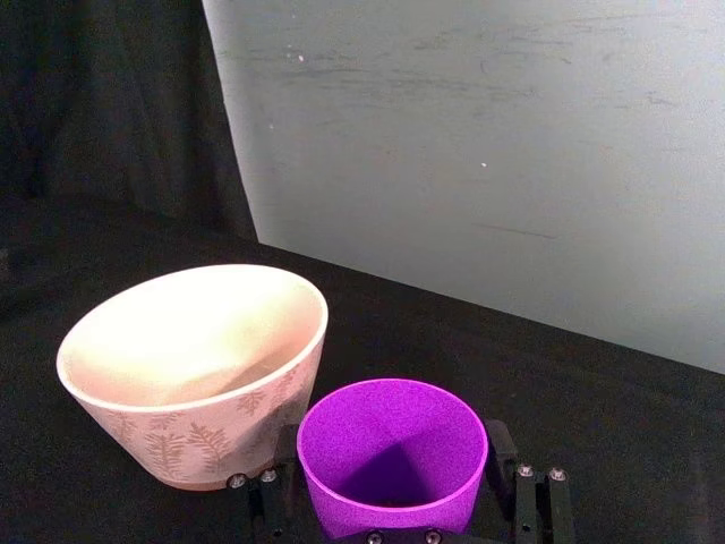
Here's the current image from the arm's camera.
Which is nearer in depth, pixel 610,161 or the leaf-patterned bowl at 192,436? Reply in plain English.
Pretty sure it's the leaf-patterned bowl at 192,436.
Depth check: which is nearer the camera, the cup at 390,452 or pixel 26,76? Reply in plain English.
The cup at 390,452, it seems.
Who's closer to the camera, pixel 602,417 or pixel 466,287? Reply in plain English.
Looks like pixel 602,417.
distance from camera to pixel 530,152? Reply in plain English.
Roughly 58.7 cm.
Report the depth value at pixel 536,246. Reply in plain English.
I'd say 63.3 cm.
Tell me the distance from the viewpoint to pixel 470,117. Reply in plain English.
61.2 cm from the camera.
Between the cup at 390,452 and the leaf-patterned bowl at 192,436, how far is it? Reply in plain English.
8.6 cm or so.
